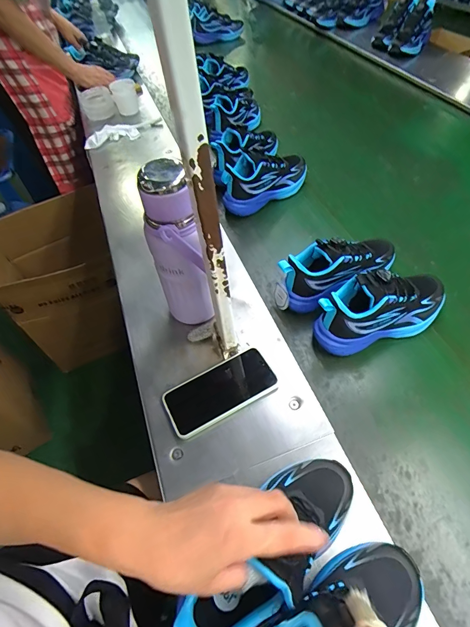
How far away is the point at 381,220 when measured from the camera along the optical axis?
743 millimetres

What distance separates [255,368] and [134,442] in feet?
3.24

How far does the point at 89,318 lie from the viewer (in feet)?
3.88

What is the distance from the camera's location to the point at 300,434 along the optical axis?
476mm

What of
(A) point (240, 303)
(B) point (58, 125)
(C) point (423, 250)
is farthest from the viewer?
(B) point (58, 125)

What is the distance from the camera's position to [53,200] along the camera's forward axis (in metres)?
1.19

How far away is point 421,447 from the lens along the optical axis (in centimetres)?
48.2

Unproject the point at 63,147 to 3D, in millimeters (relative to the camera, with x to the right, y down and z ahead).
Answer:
(-568, -550, 1160)

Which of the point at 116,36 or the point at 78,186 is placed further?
the point at 116,36

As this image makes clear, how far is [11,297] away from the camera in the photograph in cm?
98.8

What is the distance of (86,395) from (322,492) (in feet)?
3.97

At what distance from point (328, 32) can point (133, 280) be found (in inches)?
60.35

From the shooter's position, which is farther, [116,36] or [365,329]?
[116,36]

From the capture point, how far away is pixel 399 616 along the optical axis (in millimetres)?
320

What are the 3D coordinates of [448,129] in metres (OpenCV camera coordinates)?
(0.613, -0.527, 1.007)

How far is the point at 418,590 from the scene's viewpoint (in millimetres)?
333

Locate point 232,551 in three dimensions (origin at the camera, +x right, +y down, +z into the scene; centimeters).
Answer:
(-0.2, 17.4, 25.6)

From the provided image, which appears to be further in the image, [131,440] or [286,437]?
[131,440]

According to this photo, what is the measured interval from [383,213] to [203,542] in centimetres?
71.4

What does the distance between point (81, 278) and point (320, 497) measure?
2.986 feet

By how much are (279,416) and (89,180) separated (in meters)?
1.10

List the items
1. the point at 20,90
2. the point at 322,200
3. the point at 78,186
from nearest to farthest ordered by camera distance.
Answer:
the point at 322,200 → the point at 20,90 → the point at 78,186

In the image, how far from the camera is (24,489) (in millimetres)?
280
